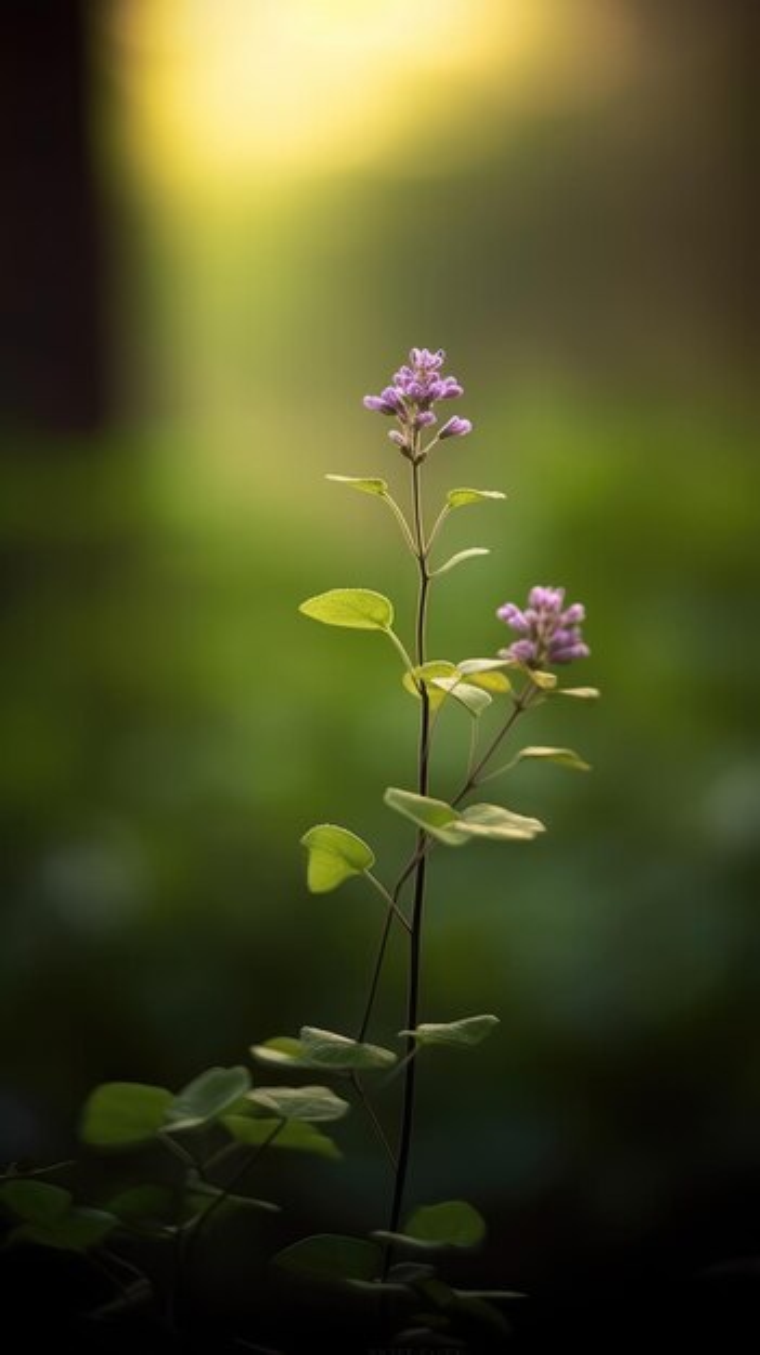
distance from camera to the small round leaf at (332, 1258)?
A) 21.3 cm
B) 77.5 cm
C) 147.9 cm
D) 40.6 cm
D
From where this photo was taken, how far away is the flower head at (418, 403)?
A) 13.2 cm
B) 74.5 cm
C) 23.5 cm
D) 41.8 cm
D
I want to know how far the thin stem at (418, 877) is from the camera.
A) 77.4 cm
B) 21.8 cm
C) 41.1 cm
C
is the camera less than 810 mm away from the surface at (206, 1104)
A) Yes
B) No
A
